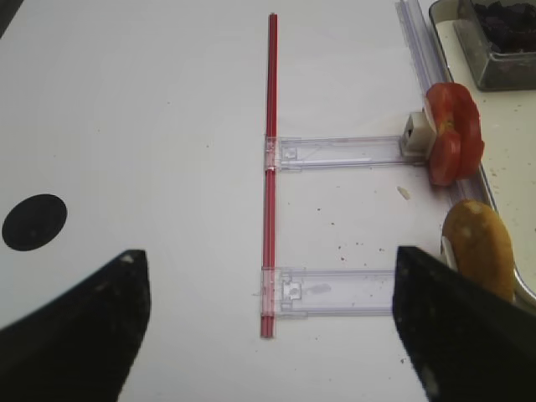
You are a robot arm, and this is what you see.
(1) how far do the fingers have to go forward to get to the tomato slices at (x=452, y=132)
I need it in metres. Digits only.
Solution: 0.226
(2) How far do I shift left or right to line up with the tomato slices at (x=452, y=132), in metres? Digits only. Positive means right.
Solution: 0.152
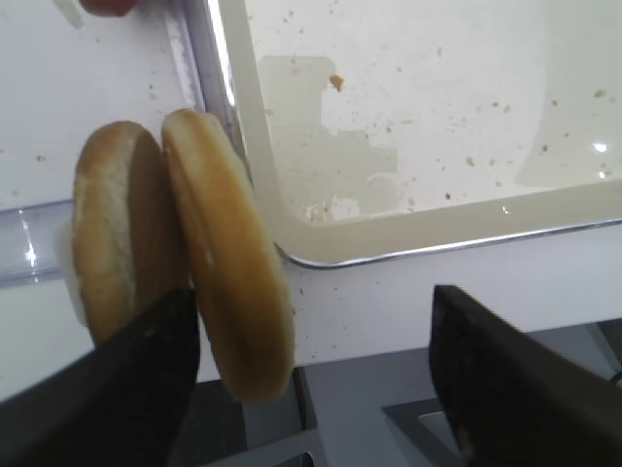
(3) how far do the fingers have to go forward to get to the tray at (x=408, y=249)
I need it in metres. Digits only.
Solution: 0.071
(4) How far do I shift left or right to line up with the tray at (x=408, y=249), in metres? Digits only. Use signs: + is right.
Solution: 0.039
